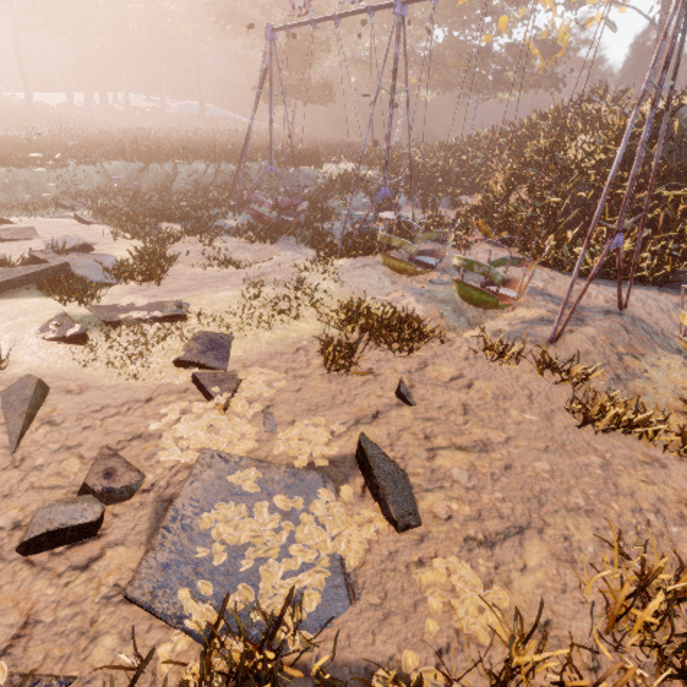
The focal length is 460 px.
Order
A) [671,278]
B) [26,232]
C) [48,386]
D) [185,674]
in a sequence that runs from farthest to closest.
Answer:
[26,232] → [671,278] → [48,386] → [185,674]

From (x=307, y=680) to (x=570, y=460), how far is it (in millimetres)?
3688

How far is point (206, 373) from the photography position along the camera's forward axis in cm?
641

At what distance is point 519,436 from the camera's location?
5.80m

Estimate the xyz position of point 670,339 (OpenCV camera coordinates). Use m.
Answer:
(6.49, -0.13, 9.53)

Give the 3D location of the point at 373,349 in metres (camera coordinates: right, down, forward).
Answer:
(0.48, 0.07, 7.61)

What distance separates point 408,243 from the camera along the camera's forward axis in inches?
419

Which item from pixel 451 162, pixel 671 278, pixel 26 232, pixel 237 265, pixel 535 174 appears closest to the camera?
pixel 237 265

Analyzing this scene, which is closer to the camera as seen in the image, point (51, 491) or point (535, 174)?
point (51, 491)

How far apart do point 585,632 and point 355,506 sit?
1994mm

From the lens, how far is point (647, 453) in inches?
225

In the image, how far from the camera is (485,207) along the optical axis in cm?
1551

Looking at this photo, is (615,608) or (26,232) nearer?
(615,608)

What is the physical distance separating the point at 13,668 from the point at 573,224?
51.5 ft

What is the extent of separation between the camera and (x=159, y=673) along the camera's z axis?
3153 mm

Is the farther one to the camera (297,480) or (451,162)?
(451,162)

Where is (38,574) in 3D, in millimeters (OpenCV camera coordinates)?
(-2420, 1815, 3709)

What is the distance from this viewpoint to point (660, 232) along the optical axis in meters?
11.9

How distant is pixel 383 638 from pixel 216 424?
2.92 meters

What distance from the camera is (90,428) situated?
5319mm

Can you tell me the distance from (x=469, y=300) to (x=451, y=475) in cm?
486

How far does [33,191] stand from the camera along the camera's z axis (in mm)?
16419

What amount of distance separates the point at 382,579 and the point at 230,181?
22.5m
